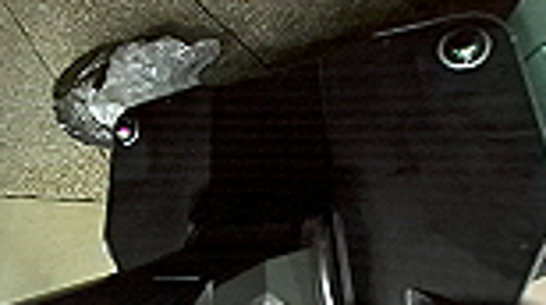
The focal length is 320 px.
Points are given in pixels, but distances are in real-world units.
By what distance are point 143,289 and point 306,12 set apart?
0.673m

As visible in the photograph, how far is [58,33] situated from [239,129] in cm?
83.5

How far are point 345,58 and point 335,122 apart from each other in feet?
0.311

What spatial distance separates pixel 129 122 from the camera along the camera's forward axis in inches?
23.31

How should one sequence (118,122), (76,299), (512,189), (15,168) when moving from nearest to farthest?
1. (76,299)
2. (512,189)
3. (118,122)
4. (15,168)

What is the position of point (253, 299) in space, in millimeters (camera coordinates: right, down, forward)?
(-15, 109, 237)

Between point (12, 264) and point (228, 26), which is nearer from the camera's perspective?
point (228, 26)

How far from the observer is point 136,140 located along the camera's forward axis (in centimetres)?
58.3

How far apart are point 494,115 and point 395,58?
0.441 ft

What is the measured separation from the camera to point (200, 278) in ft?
0.817

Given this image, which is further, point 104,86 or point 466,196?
point 104,86

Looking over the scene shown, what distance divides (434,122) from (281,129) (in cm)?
20.3

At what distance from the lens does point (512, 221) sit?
34.3cm

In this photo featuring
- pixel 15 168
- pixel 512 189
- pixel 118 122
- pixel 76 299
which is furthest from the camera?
pixel 15 168

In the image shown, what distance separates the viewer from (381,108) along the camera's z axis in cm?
42.1

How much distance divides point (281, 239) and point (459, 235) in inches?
7.78

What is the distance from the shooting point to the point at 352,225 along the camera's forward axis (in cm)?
39.5

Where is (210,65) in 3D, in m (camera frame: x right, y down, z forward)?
(-0.158, -0.221, 0.804)

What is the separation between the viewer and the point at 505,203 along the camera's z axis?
0.349 metres

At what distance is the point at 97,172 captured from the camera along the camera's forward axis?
40.38 inches

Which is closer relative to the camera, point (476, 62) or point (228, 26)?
point (476, 62)

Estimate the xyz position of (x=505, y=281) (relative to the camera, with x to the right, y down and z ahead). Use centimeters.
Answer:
(23.8, 13.3, 33.5)

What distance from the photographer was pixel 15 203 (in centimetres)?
122.5
